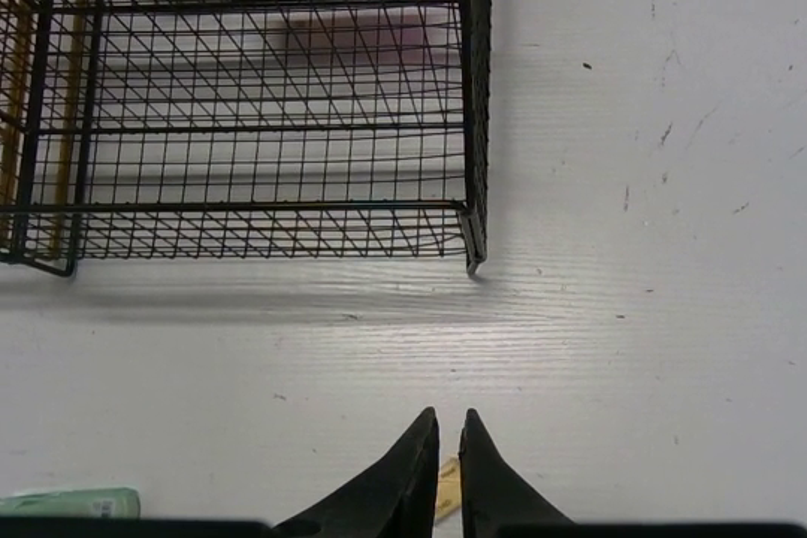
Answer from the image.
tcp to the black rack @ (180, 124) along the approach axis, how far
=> Around 25.5 cm.
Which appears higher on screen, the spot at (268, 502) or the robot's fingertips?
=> The robot's fingertips.
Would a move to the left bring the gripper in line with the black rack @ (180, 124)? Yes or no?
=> Yes.
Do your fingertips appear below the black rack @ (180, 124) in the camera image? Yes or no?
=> Yes.
